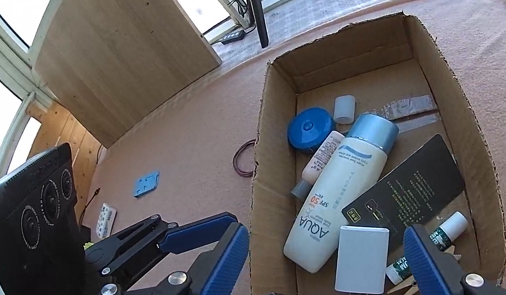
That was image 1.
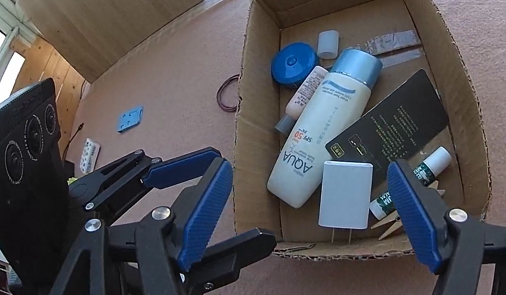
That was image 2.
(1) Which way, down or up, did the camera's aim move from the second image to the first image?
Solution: Up.
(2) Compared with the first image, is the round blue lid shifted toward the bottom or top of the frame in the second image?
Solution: Top.
